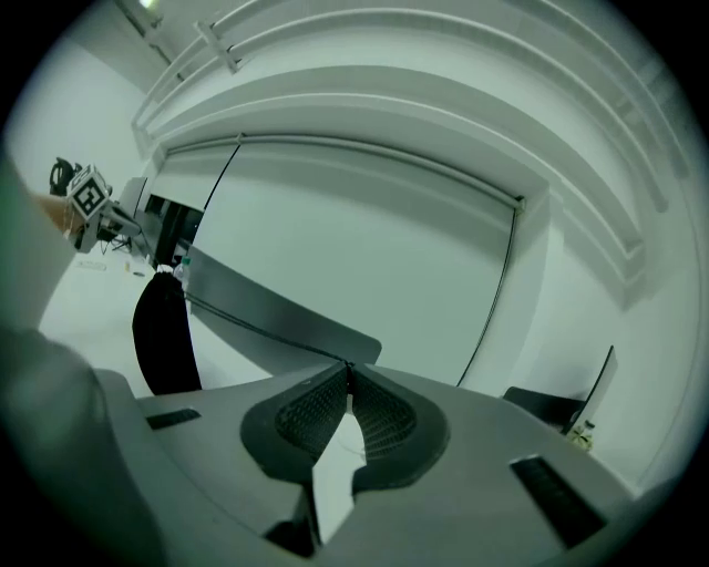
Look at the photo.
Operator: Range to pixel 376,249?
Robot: The range from the camera to pixel 376,249 is 67.2cm.
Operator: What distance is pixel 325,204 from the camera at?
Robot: The distance from the camera to pixel 325,204 is 71.7cm.
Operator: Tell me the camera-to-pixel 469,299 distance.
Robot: The z-distance from the camera to pixel 469,299 is 60.8cm.
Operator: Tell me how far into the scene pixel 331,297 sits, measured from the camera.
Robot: The estimated depth of pixel 331,297 from the camera is 68.9cm.
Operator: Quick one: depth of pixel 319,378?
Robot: The estimated depth of pixel 319,378 from the camera is 8.6cm.
